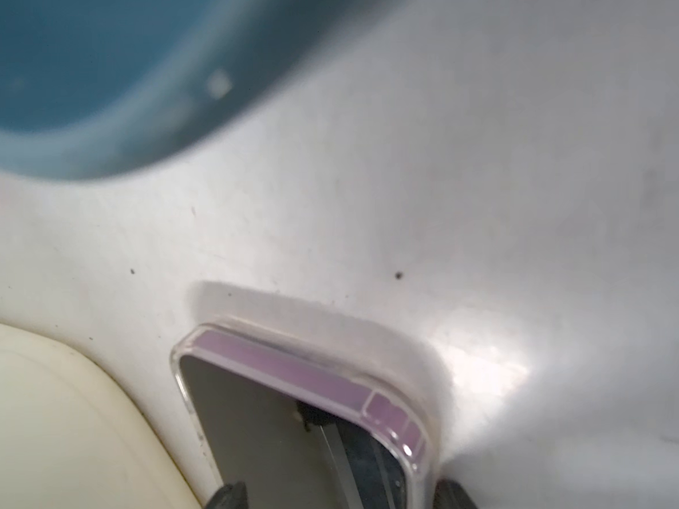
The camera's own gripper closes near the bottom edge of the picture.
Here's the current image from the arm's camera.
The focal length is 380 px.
Input: Please estimate how far the phone at pixel x=306, y=430 lies ahead of the gripper tips along its pointing axis. Measure in inches.
Output: 0.4
Input: For alignment with the phone at pixel x=306, y=430, how should the TCP move sideways and vertically in the tool frame in inches? Count left and up as positive.
Output: (0.4, 0.5)
